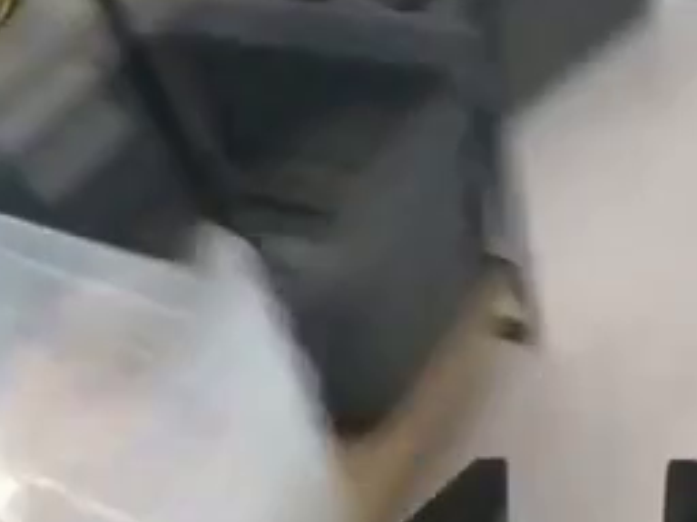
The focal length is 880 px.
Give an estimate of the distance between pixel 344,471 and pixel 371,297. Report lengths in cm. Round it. 7
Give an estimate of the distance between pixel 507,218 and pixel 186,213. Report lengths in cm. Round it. 17
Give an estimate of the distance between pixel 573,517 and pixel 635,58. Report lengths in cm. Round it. 31
